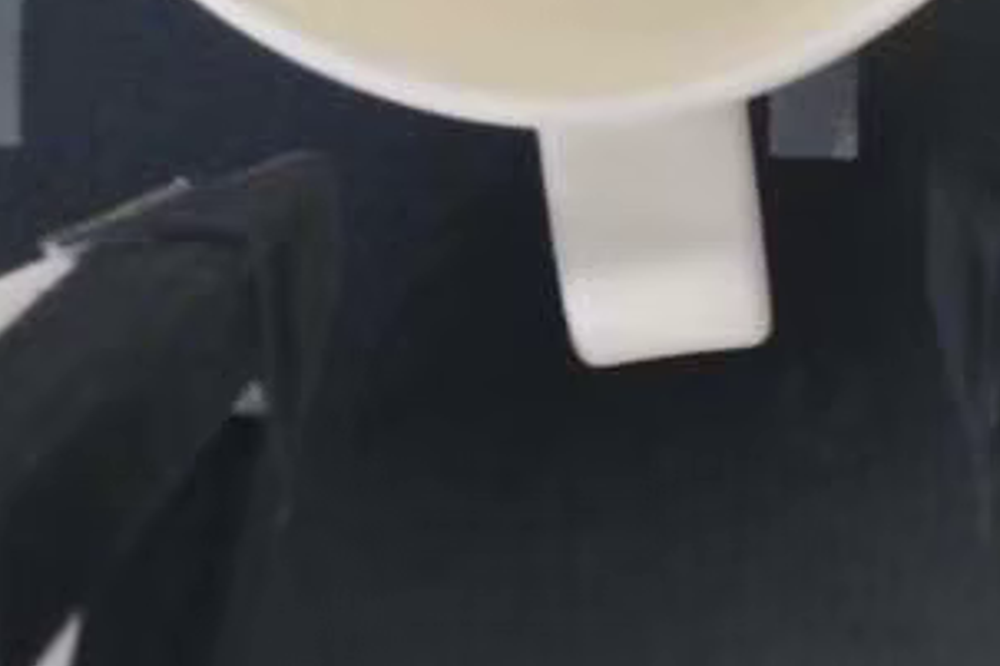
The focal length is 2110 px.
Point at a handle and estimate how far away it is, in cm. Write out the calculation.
Position in the image: (653, 240)
Edge pixels: (555, 249), (759, 222)
Span in the image = √((759 - 555)² + (249 - 222)²) = 206 px
Actual span ≈ 1.5 cm
Distance = focal length × actual span / span in the image = 2110 × 1.5 / 206 = 15.4 cm
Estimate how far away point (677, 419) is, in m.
0.229
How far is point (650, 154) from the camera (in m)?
0.150
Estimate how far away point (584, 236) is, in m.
0.151
